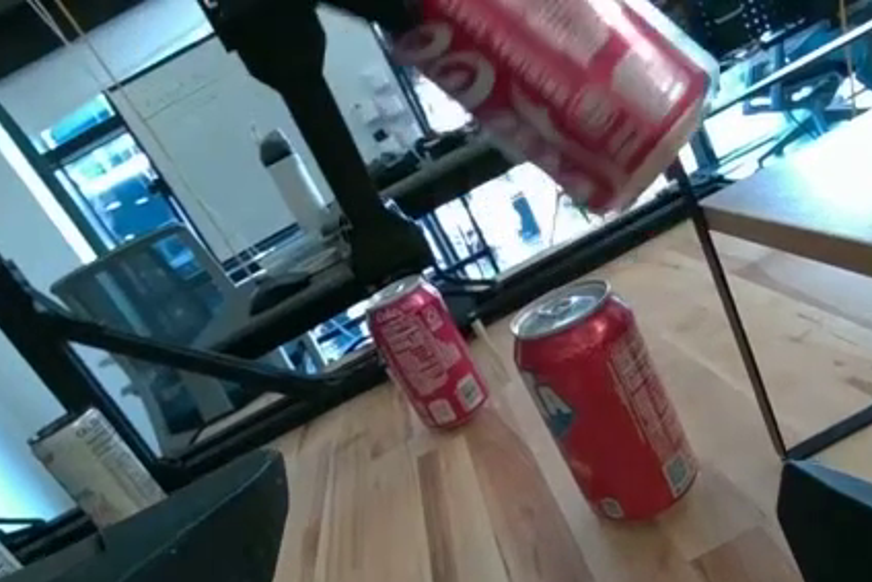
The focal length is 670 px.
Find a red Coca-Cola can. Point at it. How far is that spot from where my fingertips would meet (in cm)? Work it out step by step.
Where the fingertips would meet: pixel (552, 487), depth ≈ 10.9 cm
Red Coca-Cola can: pixel (412, 321), depth ≈ 52.9 cm
Ahead = object depth - fingertip depth = 52.9 - 10.9 = 42.0 cm
Right of the fingertips ≈ -6.9 cm
Down from the fingertips ≈ -5.9 cm
Total distance = sqrt(ahead^2 + right^2 + down^2) = sqrt(42.0^2 + (-6.9)^2 + (-5.9)^2) = 43.0 cm
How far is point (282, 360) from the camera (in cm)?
114.6
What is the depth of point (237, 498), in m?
0.087
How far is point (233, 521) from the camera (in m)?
0.086
